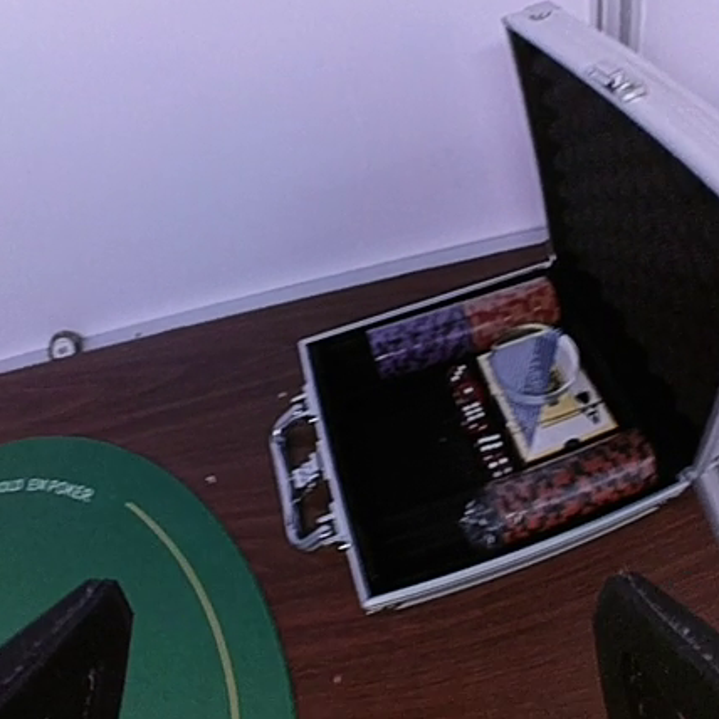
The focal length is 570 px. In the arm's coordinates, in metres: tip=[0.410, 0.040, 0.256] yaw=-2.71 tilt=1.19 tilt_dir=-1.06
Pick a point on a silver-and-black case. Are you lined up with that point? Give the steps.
Silver-and-black case: at (328, 488)
Where the gripper would land, going straight down: (452, 709)
Gap right in the picture ≈ -0.067 m
Gap up in the picture ≈ 0.144 m
Picture right, in the arm's axes = (cos(yaw), sin(yaw)) = (cos(-2.71), sin(-2.71)) = (-0.908, -0.418)
Picture up, in the arm's axes = (-sin(yaw), cos(yaw)) = (0.418, -0.908)
Move = gap right * picture right + gap up * picture up = -0.067 * (-0.908, -0.418) + 0.144 * (0.418, -0.908) = (0.121, -0.103) m
Target = tip + move = (0.410, 0.040) + (0.121, -0.103) = (0.531, -0.063) m
Distance to move = sqrt(0.121^2 + (-0.103)^2) = 0.159 m
Lined up (within 0.02 m)? 0.159 >= 0.02, so no
